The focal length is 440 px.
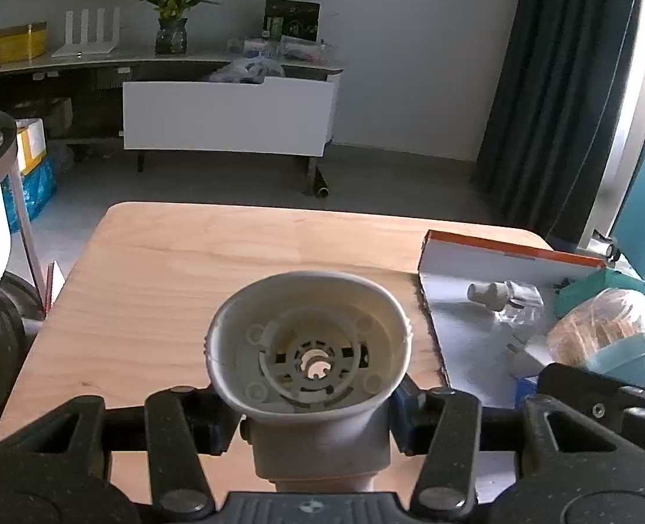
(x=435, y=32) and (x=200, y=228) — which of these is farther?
(x=435, y=32)

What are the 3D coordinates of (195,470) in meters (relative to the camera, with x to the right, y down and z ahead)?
(-0.022, 0.037, 0.068)

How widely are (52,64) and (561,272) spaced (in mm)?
1417

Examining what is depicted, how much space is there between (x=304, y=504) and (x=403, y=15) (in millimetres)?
1665

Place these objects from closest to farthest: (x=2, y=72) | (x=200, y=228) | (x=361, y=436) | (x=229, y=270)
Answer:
(x=361, y=436) < (x=229, y=270) < (x=200, y=228) < (x=2, y=72)

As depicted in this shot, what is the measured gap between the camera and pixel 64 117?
4.230 ft

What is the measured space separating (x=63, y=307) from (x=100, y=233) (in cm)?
12.5

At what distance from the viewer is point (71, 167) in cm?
138.1

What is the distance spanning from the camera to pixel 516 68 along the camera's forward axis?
4.536ft

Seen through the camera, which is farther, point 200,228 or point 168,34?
point 168,34

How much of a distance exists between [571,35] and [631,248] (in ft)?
2.53

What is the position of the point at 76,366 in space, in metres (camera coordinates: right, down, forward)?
(-0.174, 0.073, 0.268)

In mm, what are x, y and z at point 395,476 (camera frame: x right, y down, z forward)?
(44, 129, 238)

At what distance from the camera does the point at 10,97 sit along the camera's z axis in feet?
3.68

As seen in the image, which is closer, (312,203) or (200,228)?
(200,228)

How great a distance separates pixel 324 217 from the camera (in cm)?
50.2

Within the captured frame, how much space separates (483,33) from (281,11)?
30.26 inches

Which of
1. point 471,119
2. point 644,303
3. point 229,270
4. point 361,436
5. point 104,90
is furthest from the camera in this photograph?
point 471,119

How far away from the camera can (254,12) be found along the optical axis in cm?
134.7

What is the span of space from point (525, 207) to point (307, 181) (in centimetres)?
76.7

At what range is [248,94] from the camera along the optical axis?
3.618 feet

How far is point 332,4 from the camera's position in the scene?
4.470 ft

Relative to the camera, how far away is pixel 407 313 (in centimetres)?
37.6
